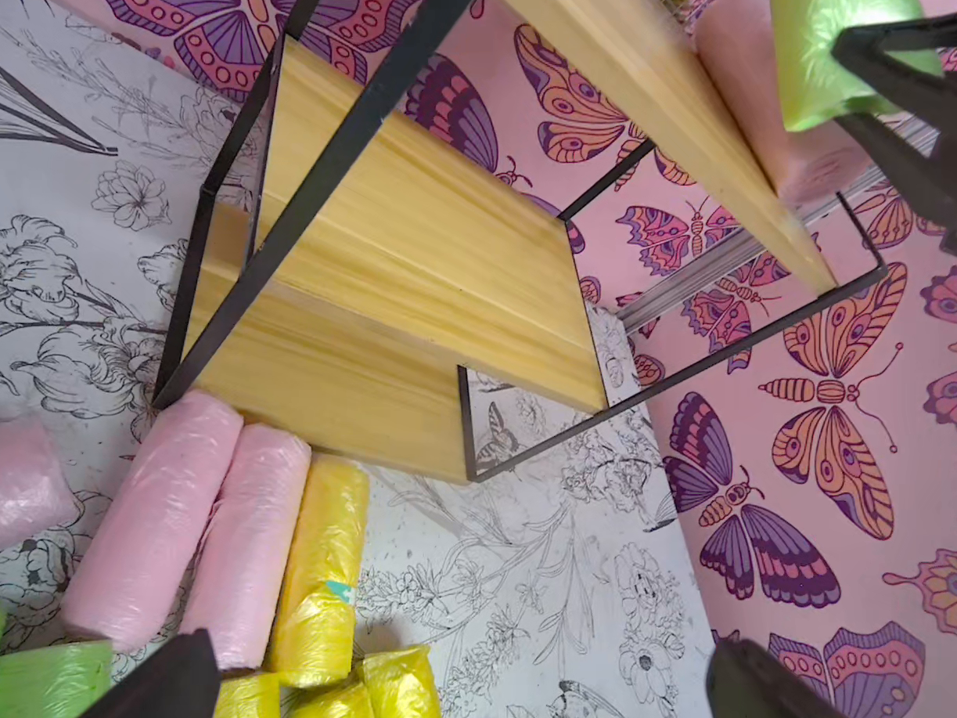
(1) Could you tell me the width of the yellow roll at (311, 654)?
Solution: 4.8cm.
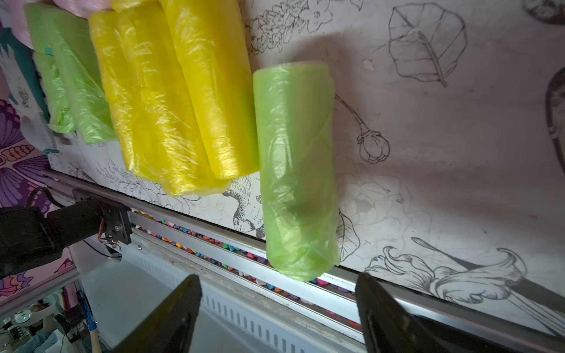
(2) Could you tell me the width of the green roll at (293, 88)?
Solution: 4.9cm.
